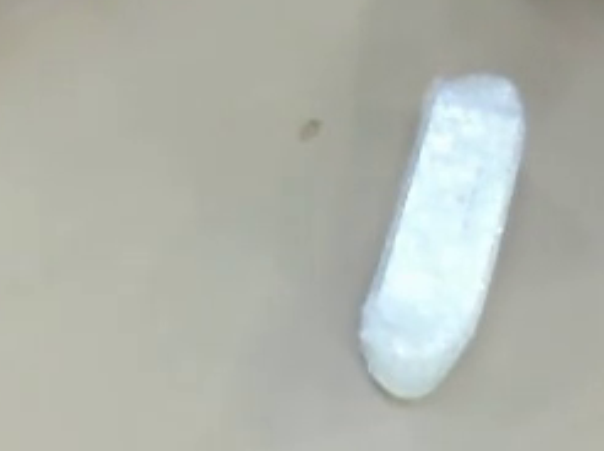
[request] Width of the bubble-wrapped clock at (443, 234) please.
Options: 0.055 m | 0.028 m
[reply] 0.055 m
